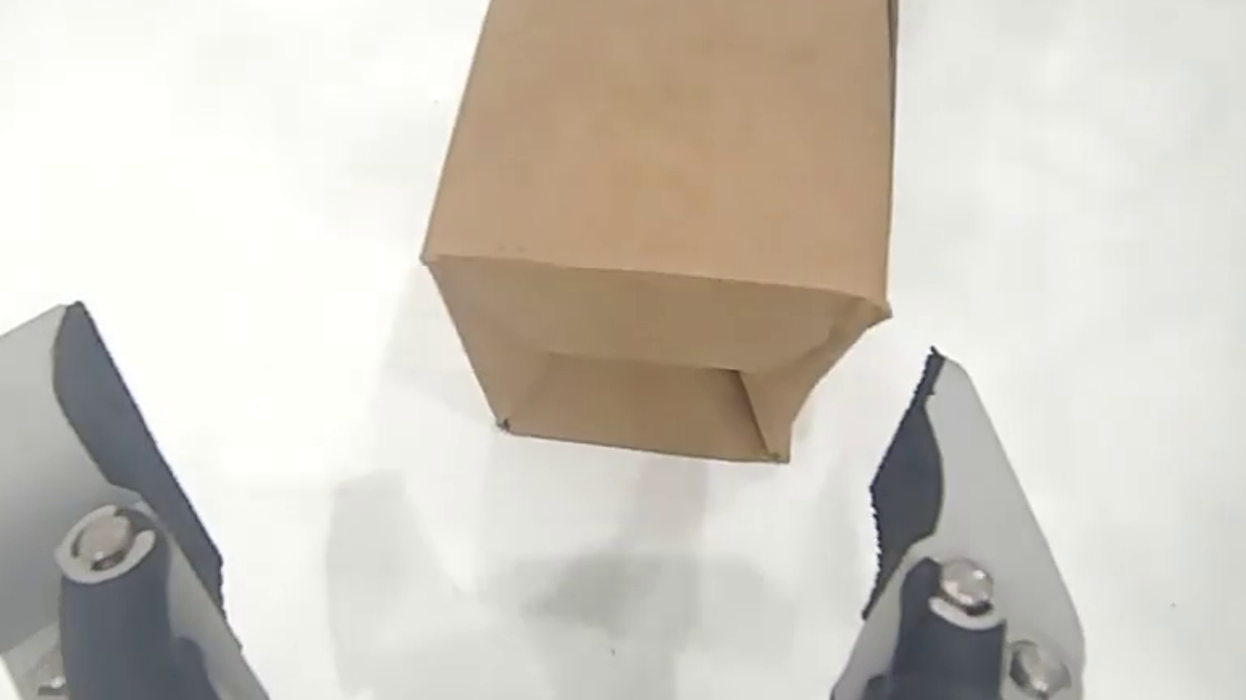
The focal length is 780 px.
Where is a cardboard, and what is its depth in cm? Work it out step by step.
Location: (657, 244)
Edge pixels: (438, 194), (889, 221)
Span in pixels = sqrt((889 - 438)**2 + (221 - 194)**2) = 452 px
Real span ~ 7.6 cm
Distance = focal length * real span / span in pixels = 780 * 7.6 / 452 = 13.1 cm
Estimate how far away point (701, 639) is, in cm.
18.1
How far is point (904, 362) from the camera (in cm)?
20.5
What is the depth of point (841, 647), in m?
0.178
